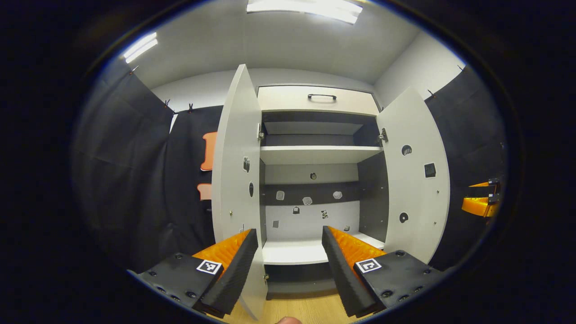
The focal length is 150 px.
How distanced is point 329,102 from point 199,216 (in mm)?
919

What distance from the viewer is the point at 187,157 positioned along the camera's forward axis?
750 millimetres

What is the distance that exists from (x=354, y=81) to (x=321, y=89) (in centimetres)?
220.2

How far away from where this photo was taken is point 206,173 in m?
0.75

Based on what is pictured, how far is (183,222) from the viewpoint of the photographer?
64.8 cm

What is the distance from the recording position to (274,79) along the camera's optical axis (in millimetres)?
1856

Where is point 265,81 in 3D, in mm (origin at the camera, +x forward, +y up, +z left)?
(1853, 1437, 343)

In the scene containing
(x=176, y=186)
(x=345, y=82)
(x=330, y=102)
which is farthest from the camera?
(x=345, y=82)

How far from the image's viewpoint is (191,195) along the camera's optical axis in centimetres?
70.7

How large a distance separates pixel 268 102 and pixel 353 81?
91.33 inches

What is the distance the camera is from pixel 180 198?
0.69 meters

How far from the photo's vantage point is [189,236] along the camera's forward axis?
25.04 inches

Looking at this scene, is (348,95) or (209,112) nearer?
(348,95)

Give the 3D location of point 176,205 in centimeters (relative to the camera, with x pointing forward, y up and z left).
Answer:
(65.6, -29.0, 68.2)

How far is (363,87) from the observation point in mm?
1856

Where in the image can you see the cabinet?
(310, 211)

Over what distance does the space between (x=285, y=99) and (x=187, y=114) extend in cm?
85.8
